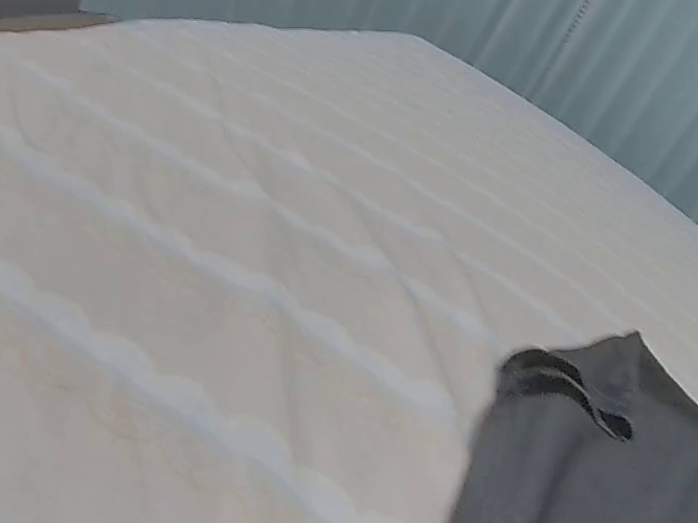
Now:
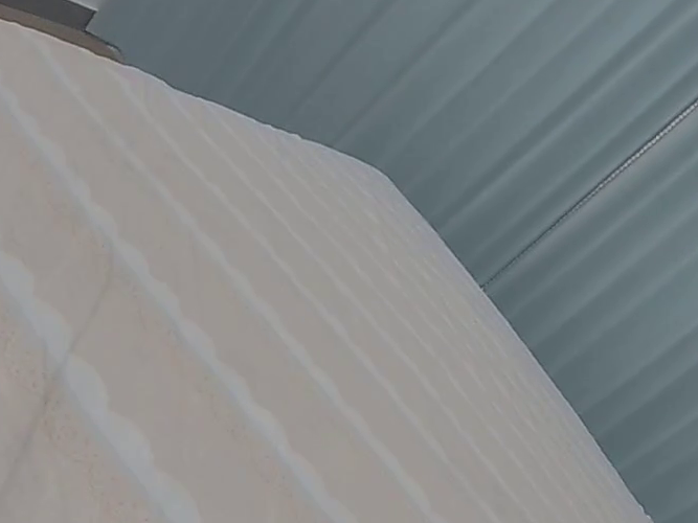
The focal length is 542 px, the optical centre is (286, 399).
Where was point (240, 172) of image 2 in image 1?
[364, 73]
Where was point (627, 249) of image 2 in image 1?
[637, 34]
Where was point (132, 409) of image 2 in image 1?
[444, 196]
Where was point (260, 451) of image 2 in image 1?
[495, 208]
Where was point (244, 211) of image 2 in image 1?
[390, 97]
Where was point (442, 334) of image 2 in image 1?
[527, 143]
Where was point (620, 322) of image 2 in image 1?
[651, 98]
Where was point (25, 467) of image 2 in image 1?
[435, 218]
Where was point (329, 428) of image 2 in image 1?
[512, 197]
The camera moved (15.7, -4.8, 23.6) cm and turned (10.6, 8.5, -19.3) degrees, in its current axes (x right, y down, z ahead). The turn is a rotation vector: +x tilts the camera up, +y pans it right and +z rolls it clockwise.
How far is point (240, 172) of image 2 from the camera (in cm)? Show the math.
In image 1: (364, 73)
Lens distortion: too large to triangulate
Estimated depth ≈ 47.4 cm
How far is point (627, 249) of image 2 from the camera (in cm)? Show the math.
In image 1: (637, 34)
Lens distortion: too large to triangulate
Estimated depth ≈ 113.3 cm
